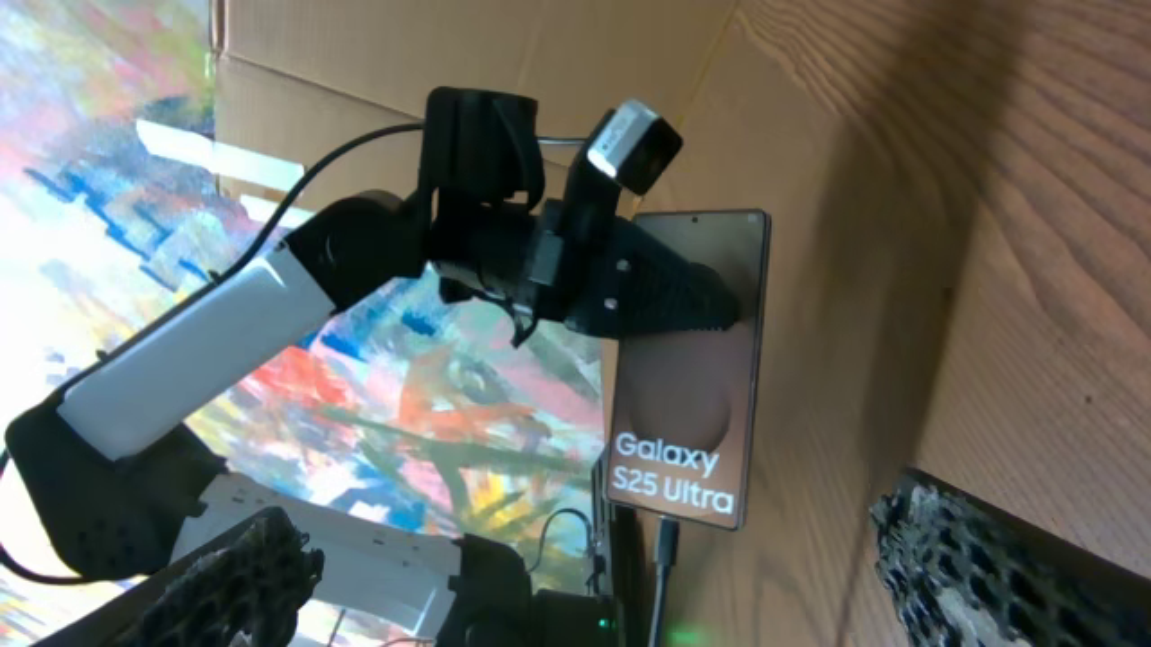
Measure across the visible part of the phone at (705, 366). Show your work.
Actual size ≈ 7.4 cm
Endpoints: (618, 358), (758, 371)
Size in pixels = √((758 - 618)² + (371 - 358)²) = 141 px
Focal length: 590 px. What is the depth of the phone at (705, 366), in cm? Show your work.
Depth = focal length · actual size / size in pixels = 590 · 7.4 / 141 = 31.0 cm
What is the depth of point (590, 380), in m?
1.100
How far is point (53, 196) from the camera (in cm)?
91.0
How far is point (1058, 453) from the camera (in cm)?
21.2
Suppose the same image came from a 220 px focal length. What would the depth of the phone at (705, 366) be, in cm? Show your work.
Depth = focal length · actual size / size in pixels = 220 · 7.4 / 141 = 11.5 cm
